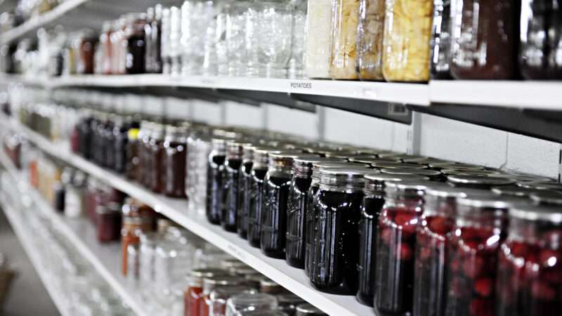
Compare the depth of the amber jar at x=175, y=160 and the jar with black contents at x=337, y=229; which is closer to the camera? the jar with black contents
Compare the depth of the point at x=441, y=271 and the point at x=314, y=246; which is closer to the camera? the point at x=441, y=271
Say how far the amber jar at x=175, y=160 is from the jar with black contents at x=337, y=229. 0.91 metres
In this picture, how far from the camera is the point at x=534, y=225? 1.15 metres
